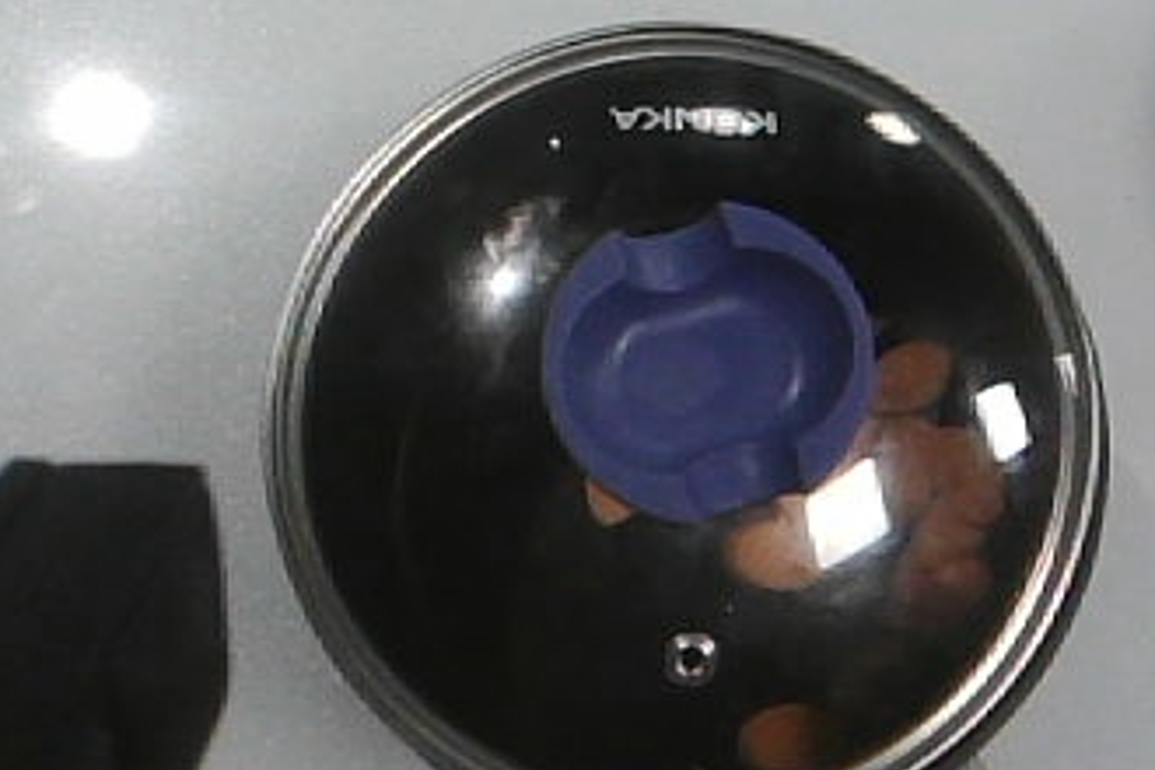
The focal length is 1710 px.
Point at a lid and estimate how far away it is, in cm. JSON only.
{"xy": [687, 418], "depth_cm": 30.6}
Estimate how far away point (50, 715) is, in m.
0.079
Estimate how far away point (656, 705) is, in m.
0.330
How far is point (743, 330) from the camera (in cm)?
31.1
